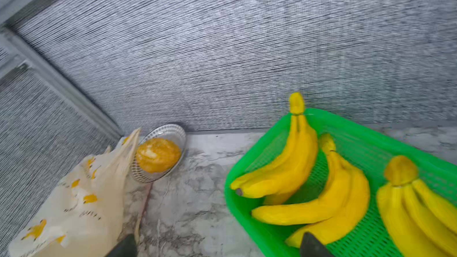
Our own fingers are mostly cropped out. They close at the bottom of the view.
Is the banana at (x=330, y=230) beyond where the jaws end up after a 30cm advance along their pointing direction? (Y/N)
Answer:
N
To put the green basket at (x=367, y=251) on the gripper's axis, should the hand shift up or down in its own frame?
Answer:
down
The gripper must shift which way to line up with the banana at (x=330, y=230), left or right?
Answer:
right
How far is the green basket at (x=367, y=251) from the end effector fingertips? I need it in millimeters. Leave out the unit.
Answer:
350
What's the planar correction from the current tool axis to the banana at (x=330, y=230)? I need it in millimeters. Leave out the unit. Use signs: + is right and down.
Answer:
181, 182
